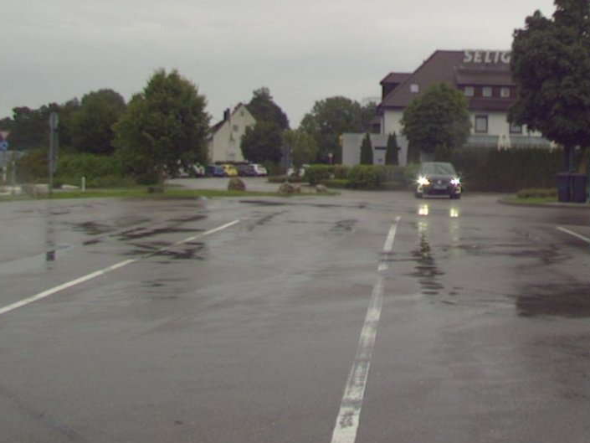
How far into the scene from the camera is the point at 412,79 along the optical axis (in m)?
76.2

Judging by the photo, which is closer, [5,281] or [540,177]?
[5,281]

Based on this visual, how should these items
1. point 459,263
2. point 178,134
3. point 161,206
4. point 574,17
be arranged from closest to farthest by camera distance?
point 459,263, point 161,206, point 574,17, point 178,134

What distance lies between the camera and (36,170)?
6751 centimetres

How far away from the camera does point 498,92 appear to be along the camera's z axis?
74.0m

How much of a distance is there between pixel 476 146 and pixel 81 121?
31.0 m

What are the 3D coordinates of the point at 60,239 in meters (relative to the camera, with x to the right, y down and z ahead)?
(-4.09, 0.27, 15.52)

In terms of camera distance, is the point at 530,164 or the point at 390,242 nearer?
the point at 390,242

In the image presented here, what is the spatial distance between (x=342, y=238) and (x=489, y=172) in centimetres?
3927

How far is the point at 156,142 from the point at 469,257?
2726 centimetres

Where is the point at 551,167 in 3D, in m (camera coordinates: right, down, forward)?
(16.14, -3.25, 51.10)

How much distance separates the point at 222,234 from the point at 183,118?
884 inches

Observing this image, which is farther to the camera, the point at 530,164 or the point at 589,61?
the point at 530,164

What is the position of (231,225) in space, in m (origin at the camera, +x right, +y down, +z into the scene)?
(-1.35, 0.07, 18.89)

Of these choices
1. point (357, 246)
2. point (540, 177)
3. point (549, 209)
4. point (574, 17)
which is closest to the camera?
point (357, 246)

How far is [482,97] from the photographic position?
74.1 m

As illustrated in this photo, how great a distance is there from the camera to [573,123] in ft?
91.1

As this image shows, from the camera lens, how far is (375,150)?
69.9 meters

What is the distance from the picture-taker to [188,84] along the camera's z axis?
39.7 metres

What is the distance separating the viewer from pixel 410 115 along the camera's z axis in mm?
59703

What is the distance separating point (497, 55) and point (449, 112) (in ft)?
73.6

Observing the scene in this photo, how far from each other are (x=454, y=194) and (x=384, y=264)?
2153cm

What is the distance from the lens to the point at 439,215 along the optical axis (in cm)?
3233
